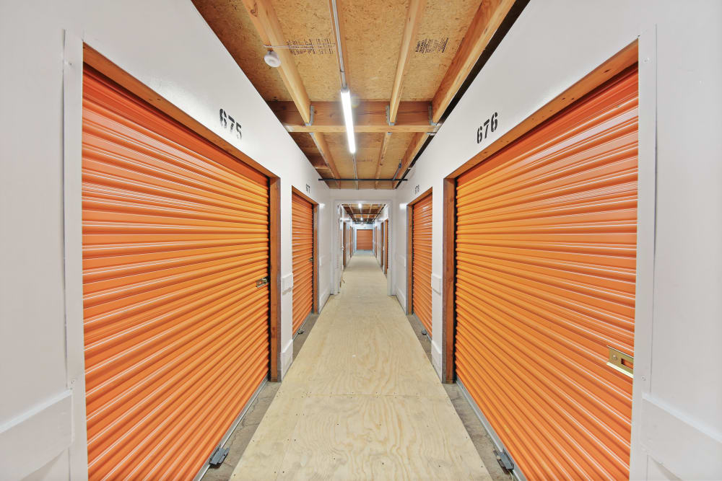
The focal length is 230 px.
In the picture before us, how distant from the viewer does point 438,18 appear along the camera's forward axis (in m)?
1.53

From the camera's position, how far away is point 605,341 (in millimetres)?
965

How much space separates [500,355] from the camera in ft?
5.39

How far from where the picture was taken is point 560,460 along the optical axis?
3.84 feet

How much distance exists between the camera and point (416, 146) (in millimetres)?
3355

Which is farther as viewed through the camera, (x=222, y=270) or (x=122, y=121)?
(x=222, y=270)

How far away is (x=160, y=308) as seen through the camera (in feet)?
3.94

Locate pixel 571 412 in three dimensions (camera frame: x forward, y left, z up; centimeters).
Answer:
(112, -102, -84)

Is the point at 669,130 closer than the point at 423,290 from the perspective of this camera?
Yes

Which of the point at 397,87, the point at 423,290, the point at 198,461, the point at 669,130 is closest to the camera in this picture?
the point at 669,130

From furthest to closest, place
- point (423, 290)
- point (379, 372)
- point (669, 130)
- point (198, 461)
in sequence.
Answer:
point (423, 290), point (379, 372), point (198, 461), point (669, 130)

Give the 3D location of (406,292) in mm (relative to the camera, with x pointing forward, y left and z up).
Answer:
(4531, -890, -1025)

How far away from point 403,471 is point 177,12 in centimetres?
292

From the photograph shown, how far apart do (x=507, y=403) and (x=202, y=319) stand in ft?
6.97

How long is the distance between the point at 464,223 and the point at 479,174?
480 mm

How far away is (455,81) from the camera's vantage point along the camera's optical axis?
1.86m

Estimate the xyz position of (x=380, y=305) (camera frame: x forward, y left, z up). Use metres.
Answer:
(4.98, -0.43, -1.41)

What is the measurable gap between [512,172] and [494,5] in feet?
3.10

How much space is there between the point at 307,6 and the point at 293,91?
641 mm

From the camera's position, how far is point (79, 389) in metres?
0.76

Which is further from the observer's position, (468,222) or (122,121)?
(468,222)

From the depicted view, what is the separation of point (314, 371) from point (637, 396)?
2.54 m

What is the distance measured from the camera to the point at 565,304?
1.14 metres
